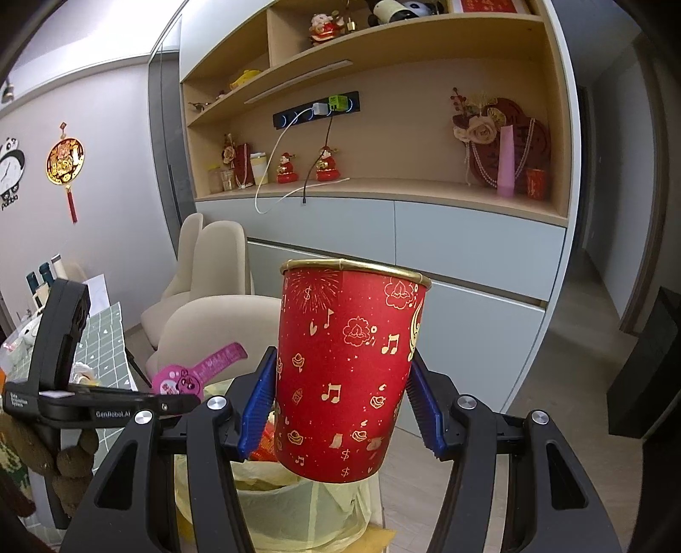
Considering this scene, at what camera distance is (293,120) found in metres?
0.987

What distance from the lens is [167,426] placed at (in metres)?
0.064

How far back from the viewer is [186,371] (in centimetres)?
19.5

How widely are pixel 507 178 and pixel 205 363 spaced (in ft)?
2.343

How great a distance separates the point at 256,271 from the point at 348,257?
0.541m

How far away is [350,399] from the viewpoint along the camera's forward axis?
0.082 metres

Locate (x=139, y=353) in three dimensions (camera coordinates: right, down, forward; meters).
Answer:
(-1.600, 0.536, 1.599)

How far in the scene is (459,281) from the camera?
1.993 ft

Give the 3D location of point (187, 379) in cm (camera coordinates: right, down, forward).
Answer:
(-13.4, 8.2, 19.3)

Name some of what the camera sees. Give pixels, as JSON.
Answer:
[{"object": "panda clock", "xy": [10, 170]}]

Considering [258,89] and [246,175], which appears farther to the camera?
[246,175]

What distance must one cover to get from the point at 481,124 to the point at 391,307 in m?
0.773

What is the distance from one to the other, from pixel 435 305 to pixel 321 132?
82.4 cm

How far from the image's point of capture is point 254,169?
121.5 centimetres

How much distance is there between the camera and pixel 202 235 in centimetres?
97.2

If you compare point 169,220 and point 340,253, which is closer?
point 340,253

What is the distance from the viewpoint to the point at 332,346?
8.2 cm

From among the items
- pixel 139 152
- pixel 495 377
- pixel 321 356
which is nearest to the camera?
pixel 321 356
